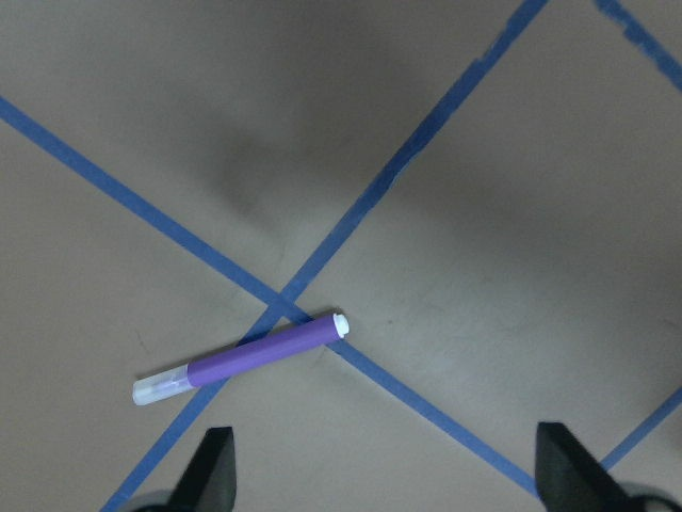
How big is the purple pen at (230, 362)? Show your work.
Physical size ≈ 13.7 cm
Edge pixels: (132, 396), (348, 322)
Size in the image = √((348 − 132)² + (396 − 322)²) = 228 px
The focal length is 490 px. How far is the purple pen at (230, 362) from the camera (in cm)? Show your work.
Depth = focal length × physical size / size in the image = 490 × 13.7 / 228 = 29.4 cm
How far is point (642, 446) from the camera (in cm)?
32.1
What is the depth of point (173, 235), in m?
0.273
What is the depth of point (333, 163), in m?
0.266
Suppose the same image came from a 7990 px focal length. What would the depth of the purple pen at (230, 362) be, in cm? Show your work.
Depth = focal length × physical size / size in the image = 7990 × 13.7 / 228 = 480.1 cm
